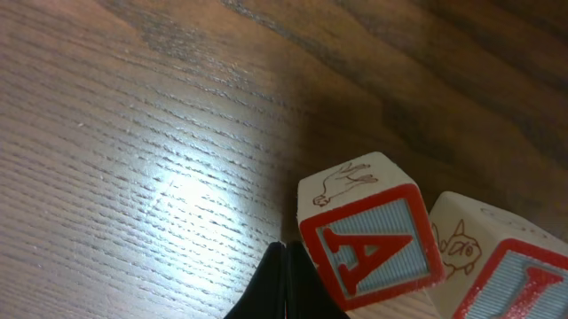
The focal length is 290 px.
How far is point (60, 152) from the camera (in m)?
0.100
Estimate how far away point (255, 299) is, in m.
0.061
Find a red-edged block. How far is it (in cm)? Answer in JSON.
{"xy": [343, 276], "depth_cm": 7.4}
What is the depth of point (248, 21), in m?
0.085
